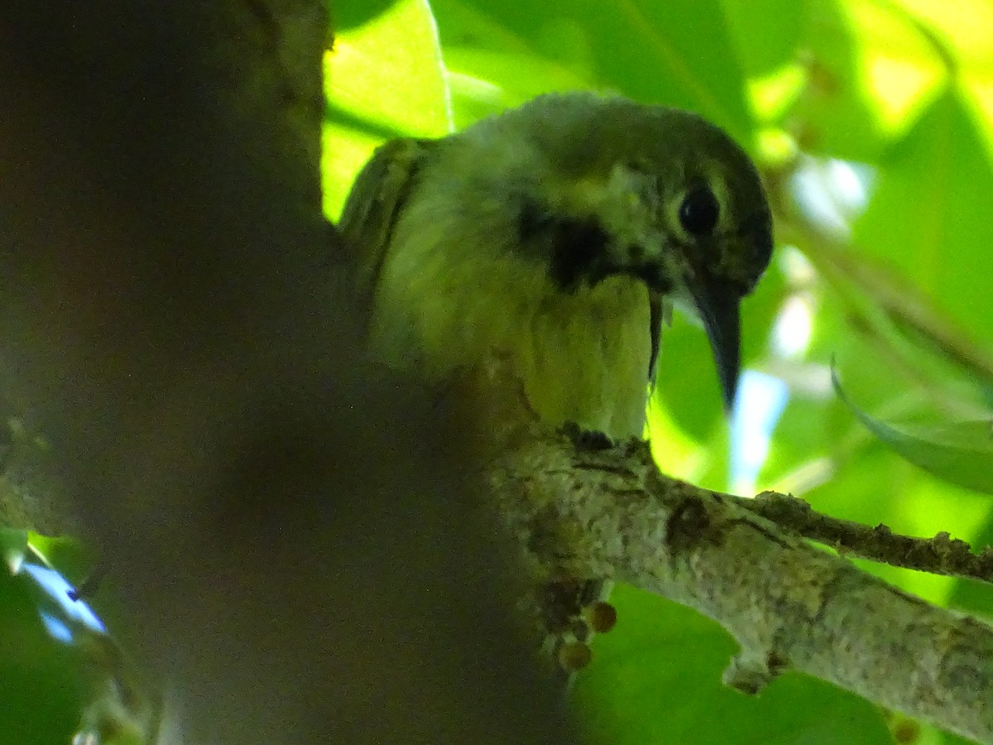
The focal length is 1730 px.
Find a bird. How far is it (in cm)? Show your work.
Pixel: (557, 254)
Opposite edges: (358, 274), (771, 234)
Size in pixels = √((771 − 358)² + (274 − 234)²) = 415 px
True size ≈ 5.4 cm
Depth = focal length × true size / size in pixels = 1730 × 5.4 / 415 = 22.5 cm
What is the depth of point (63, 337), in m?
0.117
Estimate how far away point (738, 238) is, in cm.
22.3
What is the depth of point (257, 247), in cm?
12.0
